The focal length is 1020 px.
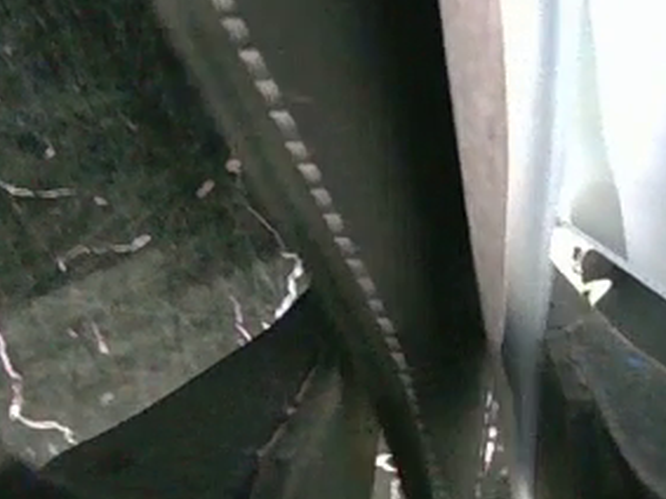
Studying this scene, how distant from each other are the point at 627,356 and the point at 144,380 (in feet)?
0.31

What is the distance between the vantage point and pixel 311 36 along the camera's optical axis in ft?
0.26

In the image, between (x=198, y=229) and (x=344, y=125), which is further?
(x=198, y=229)

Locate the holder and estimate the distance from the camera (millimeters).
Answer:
[297,48], 78 millimeters

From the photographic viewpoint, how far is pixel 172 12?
0.07 meters

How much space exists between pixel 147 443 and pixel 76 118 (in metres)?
0.07

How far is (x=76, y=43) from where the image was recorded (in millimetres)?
132

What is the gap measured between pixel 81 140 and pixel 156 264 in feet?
0.09

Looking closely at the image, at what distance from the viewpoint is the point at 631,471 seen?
0.227ft

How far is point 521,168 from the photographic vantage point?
3.49 inches

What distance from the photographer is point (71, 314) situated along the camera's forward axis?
0.16m

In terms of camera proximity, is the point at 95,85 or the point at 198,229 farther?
the point at 198,229

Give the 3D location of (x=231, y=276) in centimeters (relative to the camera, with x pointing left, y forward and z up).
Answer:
(1.6, 16.9, -0.4)

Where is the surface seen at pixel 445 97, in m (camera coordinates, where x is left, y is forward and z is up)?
(-0.012, 0.102, 0.015)

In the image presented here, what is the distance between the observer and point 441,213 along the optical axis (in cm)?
10.3

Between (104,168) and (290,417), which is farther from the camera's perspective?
(104,168)

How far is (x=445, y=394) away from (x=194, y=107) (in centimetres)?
5.9

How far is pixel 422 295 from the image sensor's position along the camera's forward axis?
100 mm
